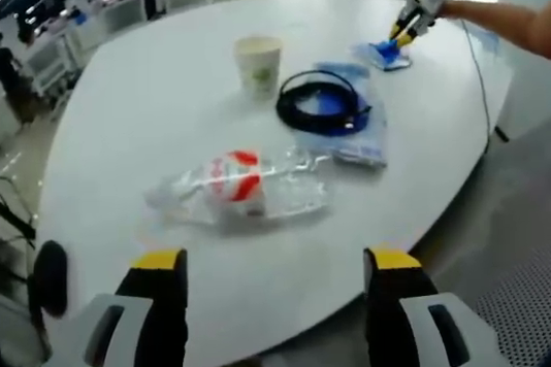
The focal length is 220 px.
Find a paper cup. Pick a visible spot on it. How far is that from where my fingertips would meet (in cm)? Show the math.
Where the fingertips would meet: pixel (269, 244), depth ≈ 12.4 cm
Paper cup: pixel (258, 61), depth ≈ 26.4 cm
Ahead = object depth - fingertip depth = 26.4 - 12.4 = 14.0 cm
Right of the fingertips ≈ -1.7 cm
Down from the fingertips ≈ -17.8 cm
Distance = √(ahead² + right² + down²) = √(14.0² + (-1.7)² + (-17.8)²) = 22.7 cm
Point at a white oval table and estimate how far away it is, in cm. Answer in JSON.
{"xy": [141, 113], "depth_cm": 31.4}
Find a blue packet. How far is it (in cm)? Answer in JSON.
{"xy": [384, 54], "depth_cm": 39.5}
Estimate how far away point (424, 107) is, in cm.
30.9
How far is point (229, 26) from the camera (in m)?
0.569
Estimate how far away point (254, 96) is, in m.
0.315
